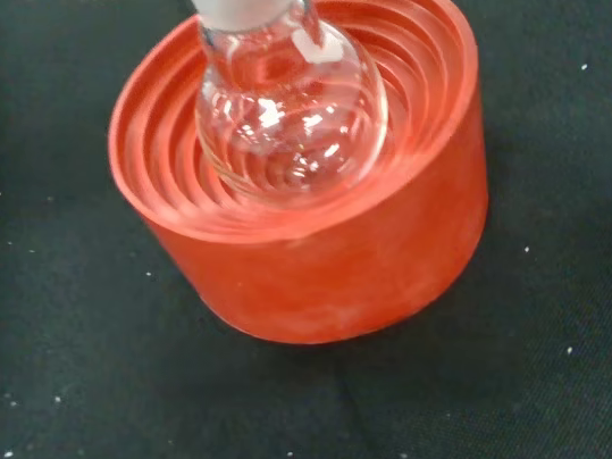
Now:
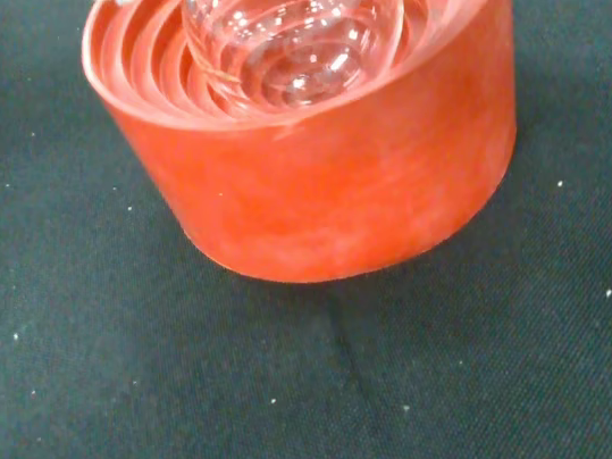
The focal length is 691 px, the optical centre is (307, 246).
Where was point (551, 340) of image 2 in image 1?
[523, 394]
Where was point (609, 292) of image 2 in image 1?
[569, 349]
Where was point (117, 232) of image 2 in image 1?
[139, 296]
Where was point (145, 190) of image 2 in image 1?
[161, 254]
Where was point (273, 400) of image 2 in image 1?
[289, 453]
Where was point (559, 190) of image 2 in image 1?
[526, 255]
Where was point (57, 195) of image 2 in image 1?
[79, 261]
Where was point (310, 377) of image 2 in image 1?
[322, 432]
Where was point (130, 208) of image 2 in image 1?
[148, 273]
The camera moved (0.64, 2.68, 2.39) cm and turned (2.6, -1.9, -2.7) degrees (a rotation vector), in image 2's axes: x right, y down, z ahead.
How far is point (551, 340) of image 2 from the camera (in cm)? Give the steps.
Same point in image 1: (523, 394)
Lens distortion: small
With the camera's turn undone = (523, 394) rotated by (-2.6, 1.9, 2.7) degrees = (543, 440)
Shift in y = 440 − 340 = 100 px
Pixels from centre = 440 − 246 = 194 px
Depth = (focal length × move down − pixels from centre × move ahead) / shift = (691 × 2.68 − 194 × 2.39) / 100 = (1851.88 − 463.66) / 100 = 1388.22 / 100 = 13.9 cm
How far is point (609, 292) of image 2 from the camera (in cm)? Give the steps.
Same point in image 1: (569, 349)
Lens distortion: small
With the camera's turn undone = (569, 349) rotated by (-2.6, 1.9, 2.7) degrees = (592, 396)
Shift in y = 396 − 292 = 104 px
Pixels from centre = 396 − 246 = 150 px
Depth = (focal length × move down − pixels from centre × move ahead) / shift = (691 × 2.68 − 150 × 2.39) / 104 = (1851.88 − 358.5) / 104 = 1493.38 / 104 = 14.4 cm
